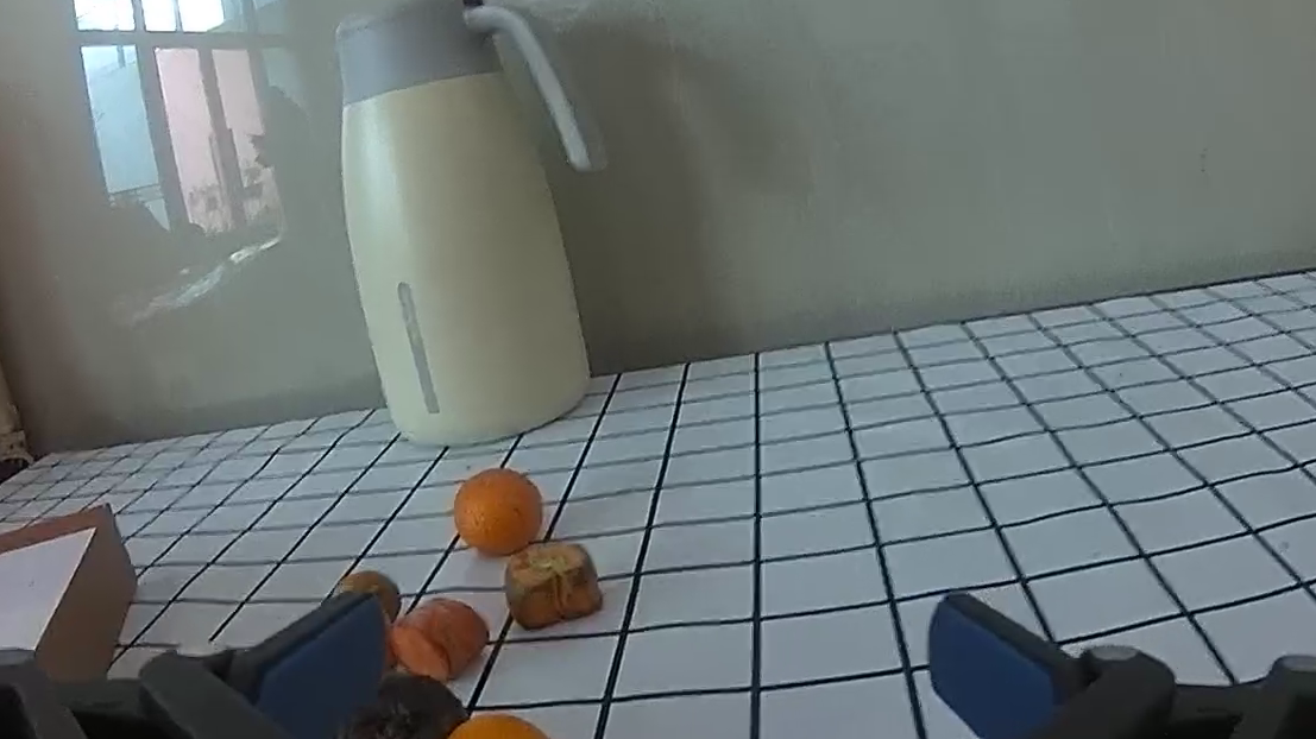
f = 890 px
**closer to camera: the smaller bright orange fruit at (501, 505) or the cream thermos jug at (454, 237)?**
the smaller bright orange fruit

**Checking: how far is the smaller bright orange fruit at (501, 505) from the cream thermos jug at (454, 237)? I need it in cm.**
approximately 18.5 cm

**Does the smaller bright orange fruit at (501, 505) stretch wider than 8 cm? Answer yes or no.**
no

